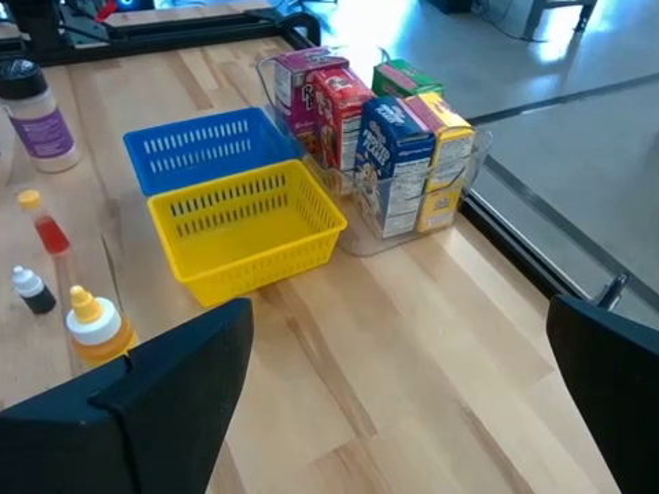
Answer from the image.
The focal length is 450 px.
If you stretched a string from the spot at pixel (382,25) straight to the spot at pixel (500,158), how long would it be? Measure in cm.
Around 169.1 centimeters.

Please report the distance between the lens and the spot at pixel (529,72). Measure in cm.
Around 275.5 centimeters.

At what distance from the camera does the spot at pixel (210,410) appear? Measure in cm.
Around 8.6 centimeters.

